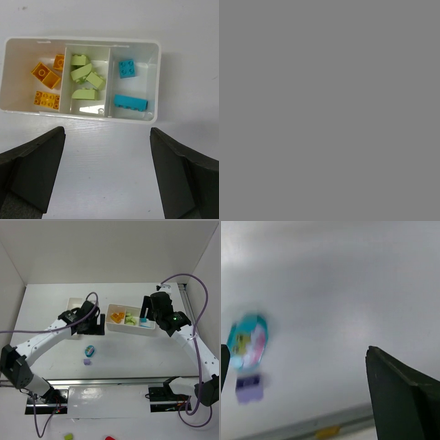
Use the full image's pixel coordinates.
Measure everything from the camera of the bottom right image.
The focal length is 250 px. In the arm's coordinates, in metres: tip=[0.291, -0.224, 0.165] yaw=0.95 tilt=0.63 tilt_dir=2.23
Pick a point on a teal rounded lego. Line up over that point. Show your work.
Teal rounded lego: pixel (248, 341)
Where the gripper would land: (272, 302)
Gap right in the picture ~ -0.030 m
Gap up in the picture ~ -0.037 m
Picture right, in the arm's axes = (cos(yaw), sin(yaw)) = (cos(0.95), sin(0.95)) = (0.582, 0.813)
Picture up, in the arm's axes = (-sin(yaw), cos(yaw)) = (-0.813, 0.582)
Move = gap right * picture right + gap up * picture up = -0.030 * (0.582, 0.813) + (-0.037) * (-0.813, 0.582) = (0.013, -0.046) m
Goal = tip + move = (0.291, -0.224) + (0.013, -0.046) = (0.304, -0.270) m
Distance to move = sqrt(0.013**2 + (-0.046)**2) = 0.048 m
Already lined up (within 0.02 m)? 0.048 >= 0.02, so no
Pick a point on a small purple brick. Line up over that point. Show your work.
Small purple brick: pixel (249, 387)
Where the gripper would land: (272, 302)
Gap right in the picture ~ -0.033 m
Gap up in the picture ~ -0.097 m
Picture right, in the arm's axes = (cos(yaw), sin(yaw)) = (cos(0.95), sin(0.95)) = (0.582, 0.813)
Picture up, in the arm's axes = (-sin(yaw), cos(yaw)) = (-0.813, 0.582)
Move = gap right * picture right + gap up * picture up = -0.033 * (0.582, 0.813) + (-0.097) * (-0.813, 0.582) = (0.060, -0.083) m
Goal = tip + move = (0.291, -0.224) + (0.060, -0.083) = (0.351, -0.307) m
Distance to move = sqrt(0.060**2 + (-0.083)**2) = 0.102 m
Already lined up (within 0.02 m)? 0.102 >= 0.02, so no
